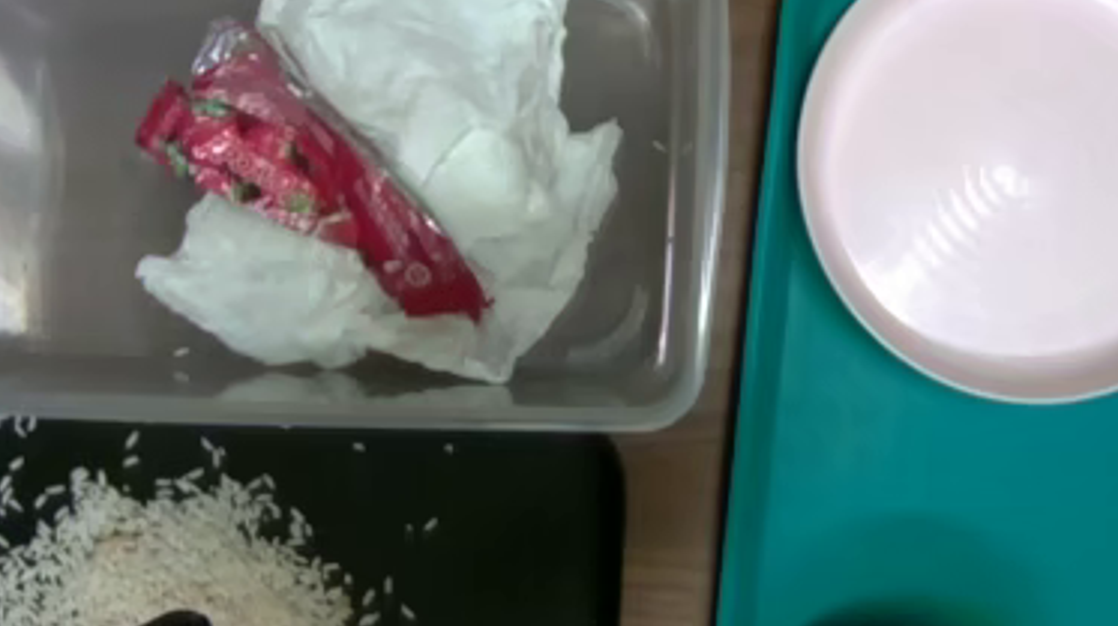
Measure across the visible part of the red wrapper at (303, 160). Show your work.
True span ≈ 11.7 cm
Edge pixels: (189, 85), (471, 272)
Span in pixels = √((471 - 189)² + (272 - 85)²) = 338 px
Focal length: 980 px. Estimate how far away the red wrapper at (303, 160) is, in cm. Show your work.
Distance from the camera = focal length × true span / span in pixels = 980 × 11.7 / 338 = 33.9 cm
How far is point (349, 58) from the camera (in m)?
0.35
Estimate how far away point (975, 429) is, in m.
0.39
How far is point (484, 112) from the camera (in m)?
0.36
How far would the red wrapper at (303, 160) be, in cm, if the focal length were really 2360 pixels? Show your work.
Distance from the camera = focal length × true span / span in pixels = 2360 × 11.7 / 338 = 81.7 cm
